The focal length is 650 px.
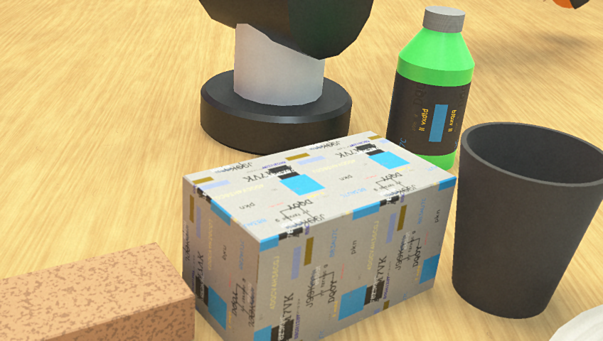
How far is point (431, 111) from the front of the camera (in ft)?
1.607

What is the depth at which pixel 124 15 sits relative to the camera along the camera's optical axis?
86.4cm

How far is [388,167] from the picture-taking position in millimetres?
346

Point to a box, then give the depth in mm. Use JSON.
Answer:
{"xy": [312, 237], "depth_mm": 291}

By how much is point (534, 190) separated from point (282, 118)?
0.233 metres

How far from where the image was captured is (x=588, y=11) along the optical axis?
1166mm

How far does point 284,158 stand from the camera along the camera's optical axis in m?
0.345

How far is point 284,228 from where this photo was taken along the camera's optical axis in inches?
11.11

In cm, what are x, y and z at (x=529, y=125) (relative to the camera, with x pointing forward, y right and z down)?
(37.5, 13.2, -2.6)

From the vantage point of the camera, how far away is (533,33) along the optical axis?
3.211 ft

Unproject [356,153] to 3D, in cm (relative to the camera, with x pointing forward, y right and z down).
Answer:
(35.8, 3.0, -0.9)

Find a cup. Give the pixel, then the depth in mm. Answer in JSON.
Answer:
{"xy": [520, 214], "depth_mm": 320}

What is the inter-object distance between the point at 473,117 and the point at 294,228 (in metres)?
0.397

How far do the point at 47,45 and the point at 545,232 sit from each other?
23.42 inches

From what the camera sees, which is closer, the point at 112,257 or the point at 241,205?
the point at 241,205

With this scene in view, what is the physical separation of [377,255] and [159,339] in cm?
11.4

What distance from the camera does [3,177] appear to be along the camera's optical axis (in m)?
0.449

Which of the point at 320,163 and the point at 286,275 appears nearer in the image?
the point at 286,275

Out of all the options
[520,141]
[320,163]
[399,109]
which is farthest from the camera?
[399,109]
